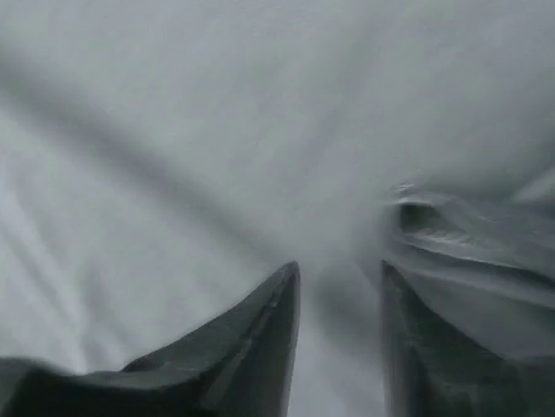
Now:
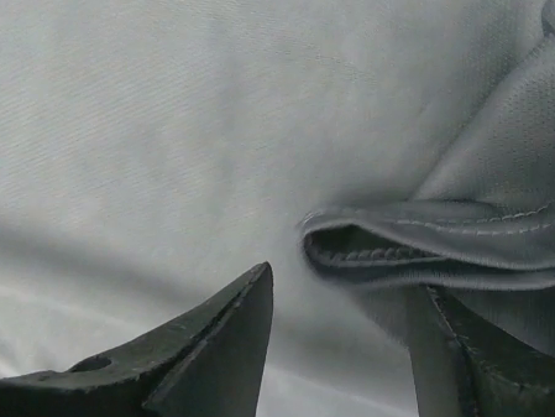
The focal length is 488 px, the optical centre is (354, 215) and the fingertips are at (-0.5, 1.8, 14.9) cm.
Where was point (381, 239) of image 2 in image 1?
[463, 230]
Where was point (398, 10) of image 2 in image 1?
out of view
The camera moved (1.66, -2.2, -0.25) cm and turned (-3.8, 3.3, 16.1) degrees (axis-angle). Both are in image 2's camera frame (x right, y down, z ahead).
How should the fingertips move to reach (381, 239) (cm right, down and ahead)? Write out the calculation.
In image 1: (463, 230)
Lens distortion: small
Corrected for the turn = (463, 230) rotated by (3.8, -3.3, -16.1) degrees = (430, 171)
Disparity in y = 171 − 239 = -68 px
Pixels from centre = 171 − 215 = -44 px
Depth = (focal length × move down − pixels from centre × move ahead) ÷ disparity = (488 × (-2.2) − (-44) × (-0.25)) ÷ (-68) = (-1073.6 − 11) ÷ (-68) = -1084.6 ÷ (-68) = 15.9 cm
Right of the camera = (x − centre x) × depth ÷ focal length = (381 − 354) × 15.9 ÷ 488 = 0.9 cm
Down from the camera = (y − centre y) × depth ÷ focal length = (239 − 215) × 15.9 ÷ 488 = 0.8 cm
Offset = (right, down, depth) − fingertips = (0.9, 0.8, 15.9) − (-0.5, 1.8, 14.9) = (1.4, -1.0, 1.0) cm
Between the fingers? maybe
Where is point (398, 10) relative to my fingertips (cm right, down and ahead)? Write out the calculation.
In image 1: out of view, so can't triangulate
Depth by eye ≈ 13.0 cm
Right of the camera = (x − centre x) × depth ÷ focal length = (398 − 354) × 13.0 ÷ 488 = 1.2 cm
Down from the camera = (y − centre y) × depth ÷ focal length = (10 − 215) × 13.0 ÷ 488 = -5.5 cm
Offset = (right, down, depth) − fingertips = (1.2, -5.5, 13.0) − (-0.5, 1.8, 14.9) = (1.7, -7.3, -1.9) cm
Between the fingers? no
